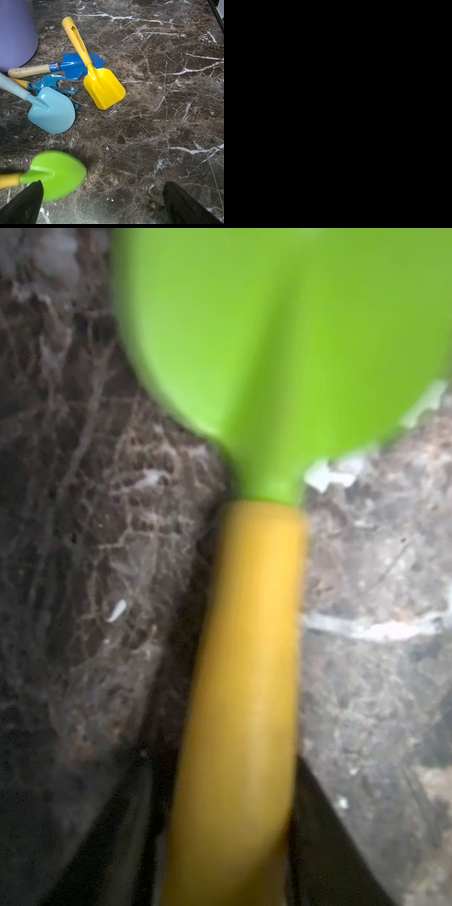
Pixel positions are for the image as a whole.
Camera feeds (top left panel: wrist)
forward reach from the gripper tips to the yellow spade located at (x=102, y=87) (inches): 8.0
tool-frame move to the wooden handle located at (x=32, y=70) (inches): left 6.0; up 1.8; forward 8.7
fingertip-to-blue rake located at (x=50, y=83) lateral offset (inches): left 4.5
sideways move to the light blue spade located at (x=52, y=112) (inches): left 4.0
the blue rake located at (x=50, y=83) distance to camera (inches): 10.8
hand-cam up/down offset from the gripper's centerline to the yellow spade located at (x=102, y=87) (inches): up 0.7
remaining stroke from the jaw tips to the light blue spade located at (x=52, y=112) (inches): 6.5
